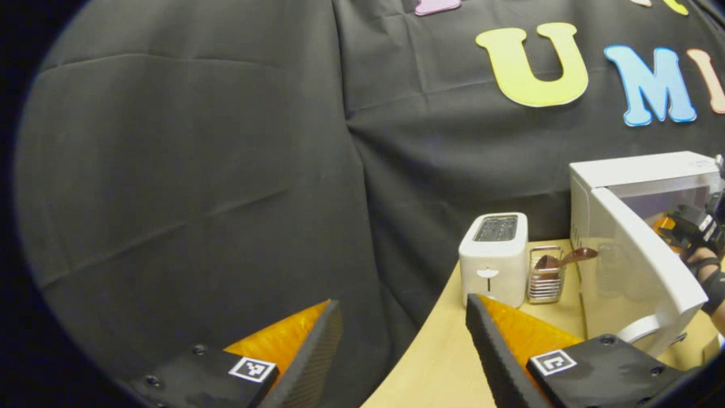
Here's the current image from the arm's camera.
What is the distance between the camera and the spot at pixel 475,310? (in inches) The spot at pixel 475,310 sits about 4.8 in away.
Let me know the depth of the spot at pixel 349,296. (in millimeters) The camera is 787 mm from the spot at pixel 349,296.
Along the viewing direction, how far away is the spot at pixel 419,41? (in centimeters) 73.7 cm.
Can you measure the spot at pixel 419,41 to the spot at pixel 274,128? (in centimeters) Roughly 60.9 cm.
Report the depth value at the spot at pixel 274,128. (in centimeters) Around 65.1 cm.
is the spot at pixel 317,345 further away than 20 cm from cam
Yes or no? no
